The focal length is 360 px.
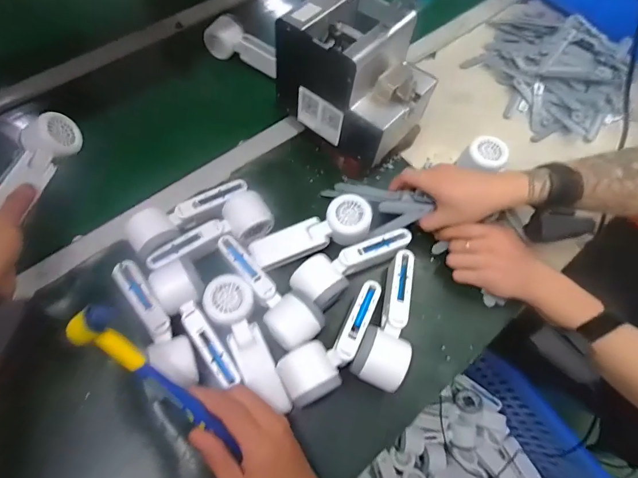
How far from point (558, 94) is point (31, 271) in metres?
0.84

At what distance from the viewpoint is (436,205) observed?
19.39 inches

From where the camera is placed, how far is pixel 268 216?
1.548 feet

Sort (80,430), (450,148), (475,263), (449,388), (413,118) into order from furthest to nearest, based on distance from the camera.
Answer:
(449,388)
(450,148)
(413,118)
(475,263)
(80,430)

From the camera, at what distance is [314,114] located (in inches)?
19.80

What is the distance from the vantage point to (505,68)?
693 mm

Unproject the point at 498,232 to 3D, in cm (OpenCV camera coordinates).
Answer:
(22.0, -0.8, 47.6)

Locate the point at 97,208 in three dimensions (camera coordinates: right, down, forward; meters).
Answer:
(-0.337, -0.046, 0.519)

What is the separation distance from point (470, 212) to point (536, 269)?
10.3 centimetres

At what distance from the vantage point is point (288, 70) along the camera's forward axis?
18.76 inches

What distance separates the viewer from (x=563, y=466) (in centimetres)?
82.7

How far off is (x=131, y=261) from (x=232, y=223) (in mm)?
130

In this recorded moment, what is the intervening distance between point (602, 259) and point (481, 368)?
0.34 metres

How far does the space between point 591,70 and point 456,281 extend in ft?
1.48

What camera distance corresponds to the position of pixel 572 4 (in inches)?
30.54

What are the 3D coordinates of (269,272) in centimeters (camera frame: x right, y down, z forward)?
(-6.5, 4.4, 46.9)

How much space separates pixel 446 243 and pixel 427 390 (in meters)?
0.19

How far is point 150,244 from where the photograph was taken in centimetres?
42.7

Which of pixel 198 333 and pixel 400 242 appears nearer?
pixel 198 333

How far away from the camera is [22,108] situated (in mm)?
541

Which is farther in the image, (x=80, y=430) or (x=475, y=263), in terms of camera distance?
(x=475, y=263)

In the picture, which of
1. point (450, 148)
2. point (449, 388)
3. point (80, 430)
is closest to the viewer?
point (80, 430)
